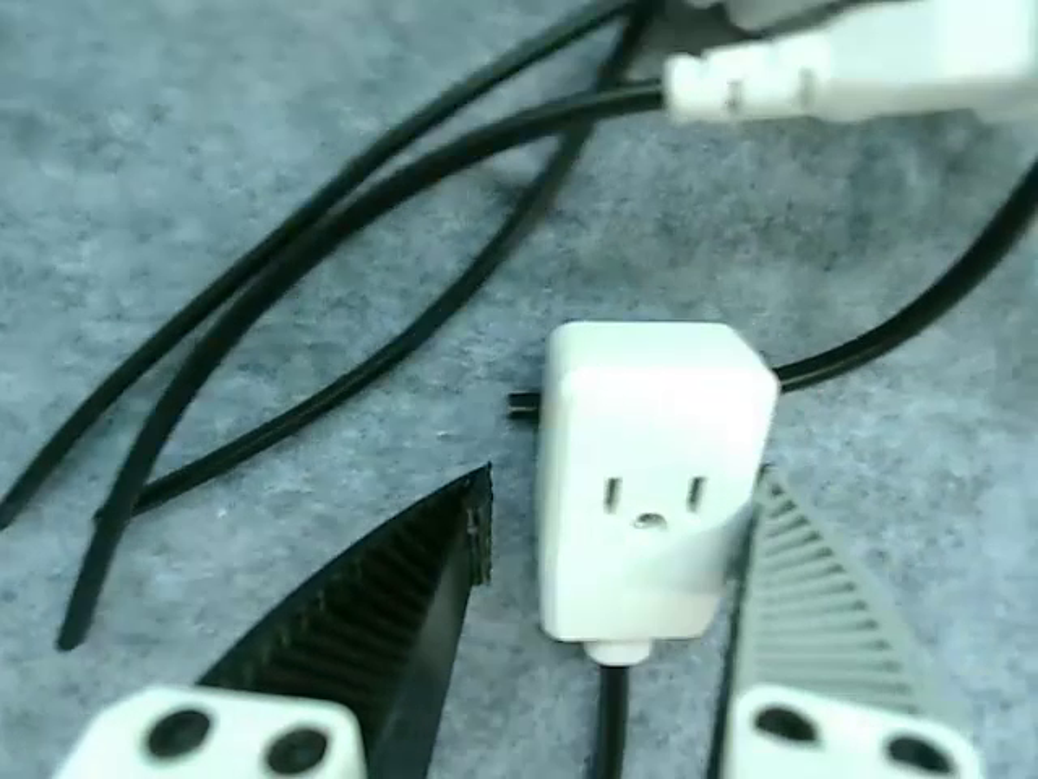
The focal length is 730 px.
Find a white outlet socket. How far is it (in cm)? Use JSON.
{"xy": [649, 471], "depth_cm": 10.2}
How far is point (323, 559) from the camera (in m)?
0.12
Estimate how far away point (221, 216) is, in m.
0.11
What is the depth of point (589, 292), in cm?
11.6
